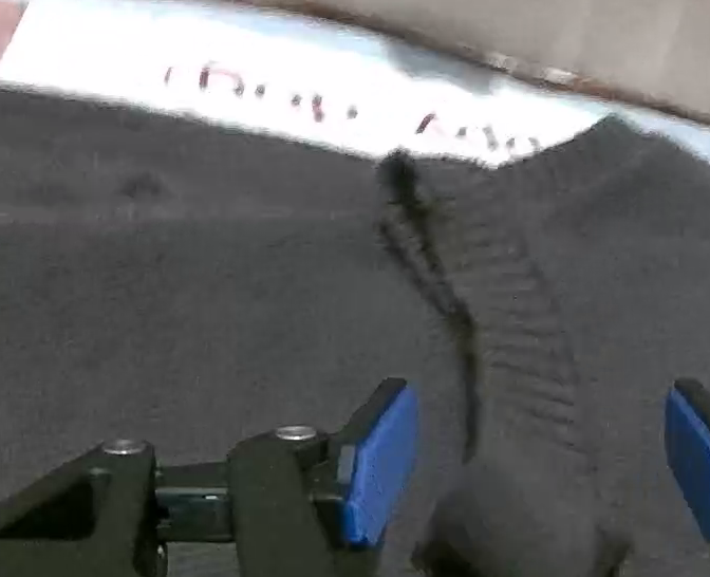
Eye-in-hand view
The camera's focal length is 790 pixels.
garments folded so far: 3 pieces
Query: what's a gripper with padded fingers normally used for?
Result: It's used to grasp and hold objects so they can be picked up or moved.
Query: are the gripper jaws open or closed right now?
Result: open
Query: Say the depth of the spot at (42, 22).
Result: 35.2 cm.
Query: For my depth test, please say which of the spot at (373, 64) and the sweater near (101, 248) is the farther object.
Result: The spot at (373, 64).
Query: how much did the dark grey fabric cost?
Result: can't tell from a photo
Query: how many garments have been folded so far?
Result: 3 pieces
Query: the spot at (173, 385) further from lens than the spot at (273, 145)
Result: No.
Query: distance camera the spot at (13, 275)
Result: 19.5 cm.
